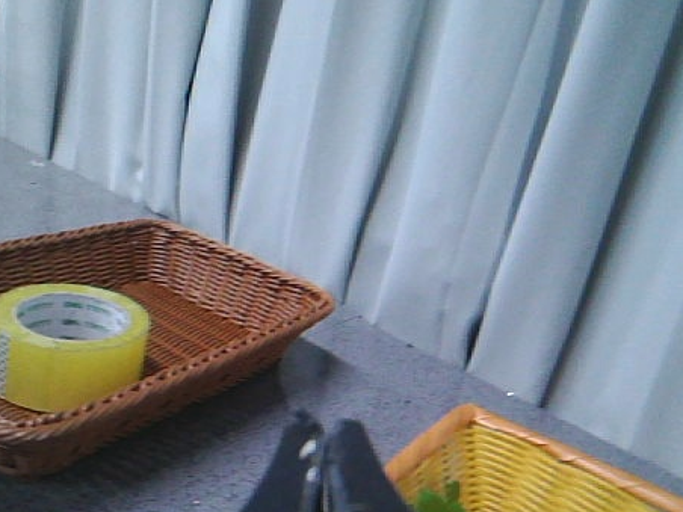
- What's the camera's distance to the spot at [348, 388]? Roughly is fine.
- 648 mm
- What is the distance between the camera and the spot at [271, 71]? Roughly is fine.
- 814 mm
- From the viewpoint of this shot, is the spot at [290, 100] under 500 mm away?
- no
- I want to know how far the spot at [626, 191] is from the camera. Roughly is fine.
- 658 mm
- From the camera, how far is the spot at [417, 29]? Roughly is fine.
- 741 mm
